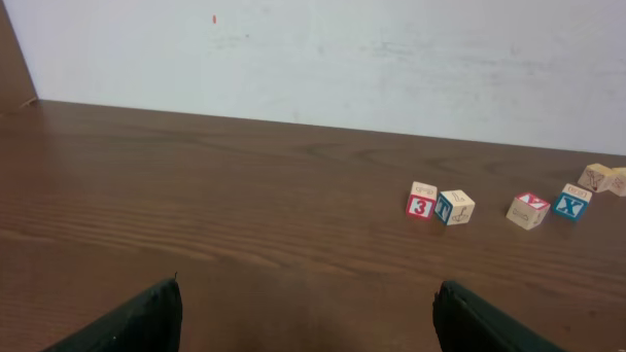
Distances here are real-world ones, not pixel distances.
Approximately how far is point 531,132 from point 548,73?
0.332 ft

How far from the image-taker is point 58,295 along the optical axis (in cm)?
27.0

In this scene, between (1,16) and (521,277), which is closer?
(521,277)

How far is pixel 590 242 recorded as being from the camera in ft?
1.265

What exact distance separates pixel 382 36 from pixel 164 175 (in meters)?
0.381

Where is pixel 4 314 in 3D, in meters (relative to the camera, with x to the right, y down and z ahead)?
(-0.239, 0.108, 0.253)

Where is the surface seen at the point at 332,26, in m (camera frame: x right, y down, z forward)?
(0.029, -0.231, 0.516)

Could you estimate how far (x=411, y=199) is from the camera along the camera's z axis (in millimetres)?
395

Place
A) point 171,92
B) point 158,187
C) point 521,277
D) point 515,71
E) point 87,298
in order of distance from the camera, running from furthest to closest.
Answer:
point 171,92 → point 515,71 → point 158,187 → point 521,277 → point 87,298

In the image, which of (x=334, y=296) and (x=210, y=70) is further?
(x=210, y=70)

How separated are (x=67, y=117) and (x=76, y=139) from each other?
0.098m

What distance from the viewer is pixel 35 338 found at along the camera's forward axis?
0.786ft

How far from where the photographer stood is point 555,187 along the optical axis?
1.592 feet

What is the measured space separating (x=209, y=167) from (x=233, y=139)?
94mm

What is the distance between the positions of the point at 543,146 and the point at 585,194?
210 millimetres

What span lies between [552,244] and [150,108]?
65.2cm

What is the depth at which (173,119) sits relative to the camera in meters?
0.589

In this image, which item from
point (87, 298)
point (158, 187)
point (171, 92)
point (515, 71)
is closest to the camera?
point (87, 298)

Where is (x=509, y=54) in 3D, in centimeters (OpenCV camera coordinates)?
(30.4, -18.9, 52.0)

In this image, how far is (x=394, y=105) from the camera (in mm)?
575

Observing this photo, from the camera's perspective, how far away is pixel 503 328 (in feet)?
0.215

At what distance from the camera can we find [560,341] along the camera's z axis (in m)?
0.273

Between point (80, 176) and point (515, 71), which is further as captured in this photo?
point (515, 71)
